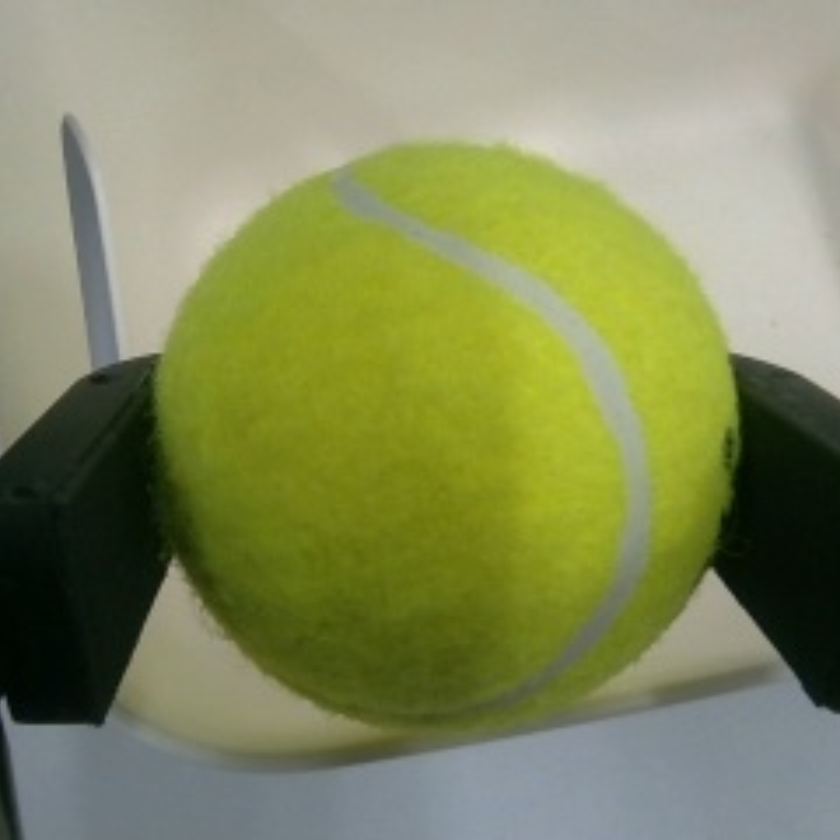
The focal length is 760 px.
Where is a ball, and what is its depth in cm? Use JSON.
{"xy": [446, 411], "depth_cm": 6.9}
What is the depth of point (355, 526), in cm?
7.1
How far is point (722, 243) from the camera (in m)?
0.266
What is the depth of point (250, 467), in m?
0.074
